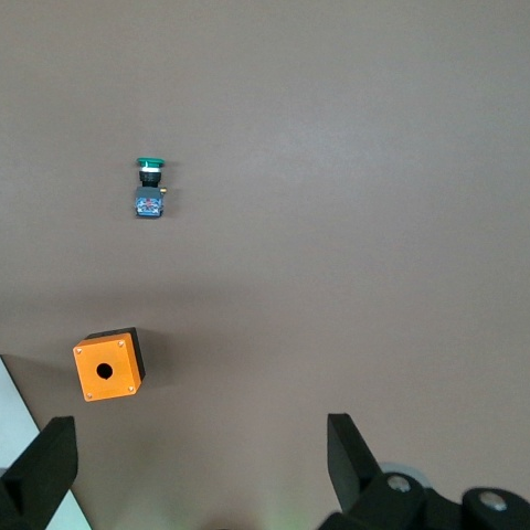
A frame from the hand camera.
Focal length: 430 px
Input: fingertips—the orange box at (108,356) distance?
Output: 436mm
